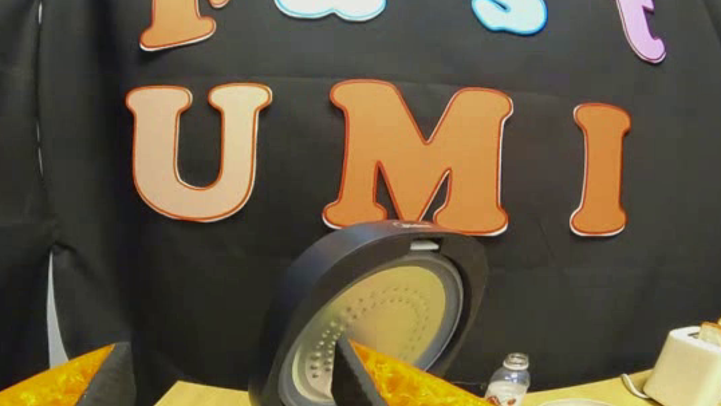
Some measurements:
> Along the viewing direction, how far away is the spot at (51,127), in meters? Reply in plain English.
Looks like 0.735 m.
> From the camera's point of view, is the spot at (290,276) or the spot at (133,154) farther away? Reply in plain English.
My answer is the spot at (133,154).
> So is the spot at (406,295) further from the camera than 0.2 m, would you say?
yes
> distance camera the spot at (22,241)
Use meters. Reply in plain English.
It's 0.662 m away.
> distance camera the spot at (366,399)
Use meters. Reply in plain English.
Looks like 0.117 m.
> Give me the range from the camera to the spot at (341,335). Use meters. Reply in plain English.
Estimated at 0.332 m.
